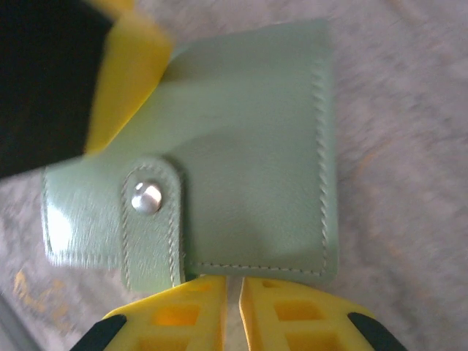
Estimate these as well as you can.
- Judging by the photo, is the sage-green card holder @ (231, 137) more to the left or more to the right than the silver snap?
= right
- To get to the silver snap, does the sage-green card holder @ (231, 137) need to travel up or down in the frame?
= down
